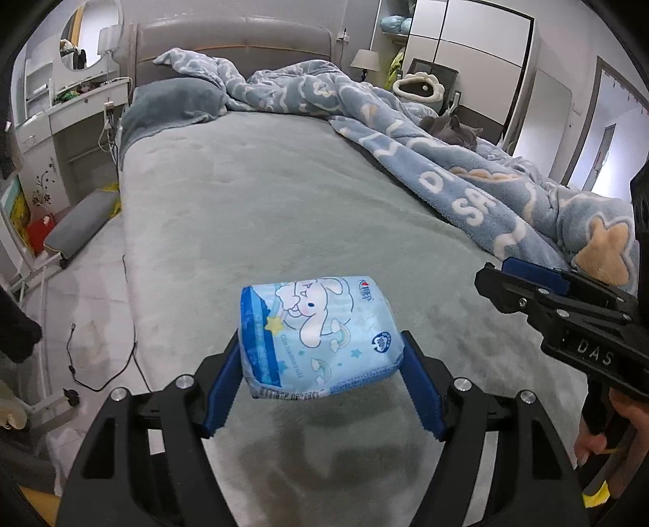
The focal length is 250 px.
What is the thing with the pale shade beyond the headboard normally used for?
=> Lighting the room
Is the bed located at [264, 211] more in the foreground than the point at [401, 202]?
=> yes
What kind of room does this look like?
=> A bedroom
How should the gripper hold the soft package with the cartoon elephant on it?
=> Gently, without squeezing too hard
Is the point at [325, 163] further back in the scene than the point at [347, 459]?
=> yes
